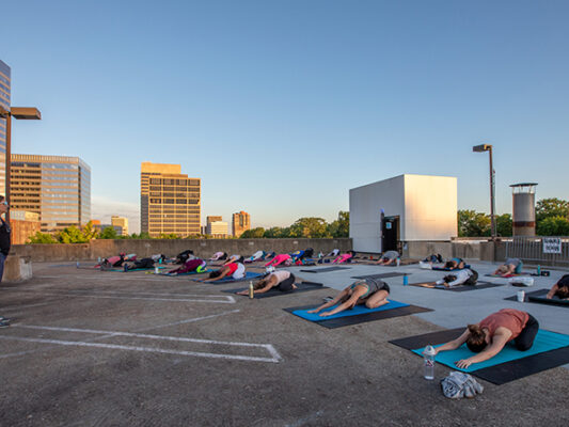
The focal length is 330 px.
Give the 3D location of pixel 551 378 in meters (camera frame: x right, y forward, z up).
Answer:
(2.88, 3.53, -1.78)

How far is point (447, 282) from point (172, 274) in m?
9.92

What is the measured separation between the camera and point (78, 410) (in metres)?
2.93

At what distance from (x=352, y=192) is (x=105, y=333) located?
2301 centimetres

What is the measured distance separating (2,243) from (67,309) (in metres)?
2.13

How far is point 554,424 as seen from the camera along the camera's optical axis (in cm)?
268

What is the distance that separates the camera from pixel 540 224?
4009 centimetres

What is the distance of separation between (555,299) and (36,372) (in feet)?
31.0

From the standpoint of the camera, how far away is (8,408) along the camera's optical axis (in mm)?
2988

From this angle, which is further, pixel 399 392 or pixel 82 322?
pixel 82 322

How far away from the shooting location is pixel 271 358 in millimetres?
4187

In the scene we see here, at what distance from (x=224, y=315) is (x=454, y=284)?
6795 millimetres

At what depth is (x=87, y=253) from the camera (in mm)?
22253

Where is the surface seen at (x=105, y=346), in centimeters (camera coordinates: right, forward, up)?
(-253, 466, -188)

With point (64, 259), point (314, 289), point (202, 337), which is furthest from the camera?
point (64, 259)

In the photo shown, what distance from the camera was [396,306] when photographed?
22.9 ft

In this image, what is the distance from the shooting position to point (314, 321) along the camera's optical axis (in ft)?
19.3

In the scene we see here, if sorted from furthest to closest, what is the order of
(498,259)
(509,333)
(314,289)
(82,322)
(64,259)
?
(64,259) > (498,259) > (314,289) > (82,322) > (509,333)

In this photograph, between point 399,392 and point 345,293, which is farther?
point 345,293

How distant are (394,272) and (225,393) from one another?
1111 cm

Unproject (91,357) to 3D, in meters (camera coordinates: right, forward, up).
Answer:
(-2.49, 4.25, -1.85)

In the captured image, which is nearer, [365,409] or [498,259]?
[365,409]

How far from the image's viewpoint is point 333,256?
21.0 m
